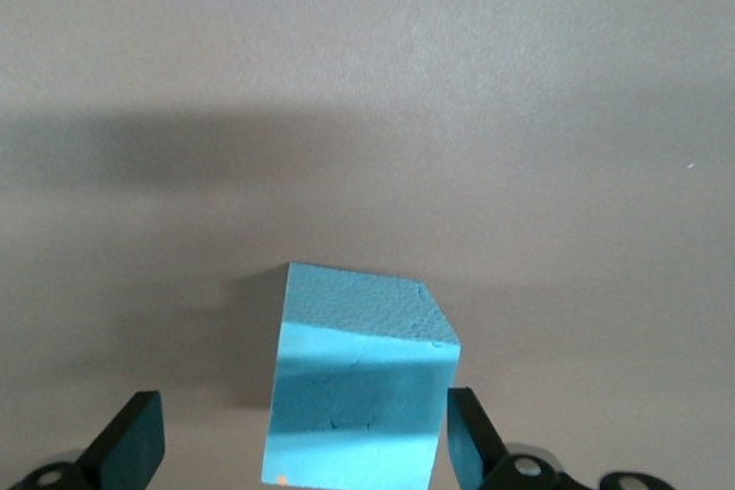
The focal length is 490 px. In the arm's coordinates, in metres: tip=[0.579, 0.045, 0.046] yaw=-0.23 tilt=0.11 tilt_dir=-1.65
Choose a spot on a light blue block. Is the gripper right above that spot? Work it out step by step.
Light blue block: pixel (361, 399)
Where the gripper would land: (306, 395)
Gap right in the image: about 0.018 m
Gap up in the image: about 0.002 m
Image right, in the arm's axes = (cos(yaw), sin(yaw)) = (cos(-0.23), sin(-0.23)) = (0.974, -0.228)
Image up, in the arm's axes = (-sin(yaw), cos(yaw)) = (0.228, 0.974)
Move = gap right * image right + gap up * image up = 0.018 * (0.974, -0.228) + 0.002 * (0.228, 0.974) = (0.018, -0.002) m
Goal = tip + move = (0.579, 0.045) + (0.018, -0.002) = (0.597, 0.043) m
Distance to move = sqrt(0.018^2 + (-0.002)^2) = 0.018 m
Lined up (within 0.02 m)? 0.018 < 0.02, so yes
